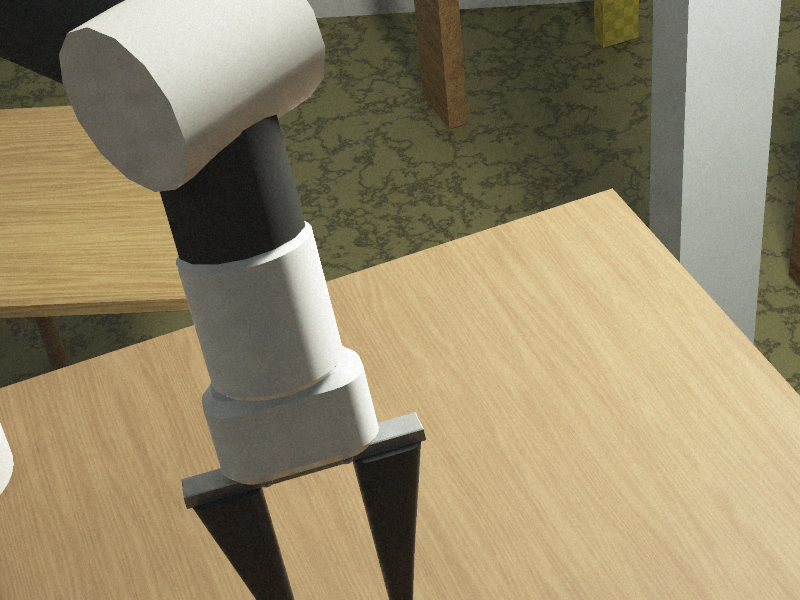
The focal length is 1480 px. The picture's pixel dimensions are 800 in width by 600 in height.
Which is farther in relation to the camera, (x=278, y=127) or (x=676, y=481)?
(x=676, y=481)

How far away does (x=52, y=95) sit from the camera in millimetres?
2946

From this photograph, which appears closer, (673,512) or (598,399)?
(673,512)

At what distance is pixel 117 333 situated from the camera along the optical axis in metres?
2.375

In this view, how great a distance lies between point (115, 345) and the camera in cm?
235.4

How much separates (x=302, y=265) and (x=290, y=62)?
3.07 inches

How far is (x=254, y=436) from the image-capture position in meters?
0.589

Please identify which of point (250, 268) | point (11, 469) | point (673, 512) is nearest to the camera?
point (250, 268)

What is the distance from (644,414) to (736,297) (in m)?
1.087

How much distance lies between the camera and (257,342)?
1.865 feet

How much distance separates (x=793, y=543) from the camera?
0.837 metres

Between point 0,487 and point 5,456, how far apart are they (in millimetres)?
19

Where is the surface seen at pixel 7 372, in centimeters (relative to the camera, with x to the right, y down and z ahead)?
(-61.6, 11.4, 232.9)

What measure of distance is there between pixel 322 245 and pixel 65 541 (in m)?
1.626

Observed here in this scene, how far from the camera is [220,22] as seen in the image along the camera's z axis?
52.6cm

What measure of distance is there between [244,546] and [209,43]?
21.4 centimetres

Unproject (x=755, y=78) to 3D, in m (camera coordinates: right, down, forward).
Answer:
(0.419, -0.261, 1.749)

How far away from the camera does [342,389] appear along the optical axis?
0.590 m

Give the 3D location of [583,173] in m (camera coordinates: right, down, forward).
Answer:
(0.319, -0.220, 2.581)

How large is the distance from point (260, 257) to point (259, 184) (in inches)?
1.10

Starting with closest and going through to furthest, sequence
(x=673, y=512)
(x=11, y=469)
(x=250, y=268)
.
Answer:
(x=250, y=268) → (x=673, y=512) → (x=11, y=469)

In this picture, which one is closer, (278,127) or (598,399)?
(278,127)

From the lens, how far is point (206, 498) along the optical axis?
60.8cm
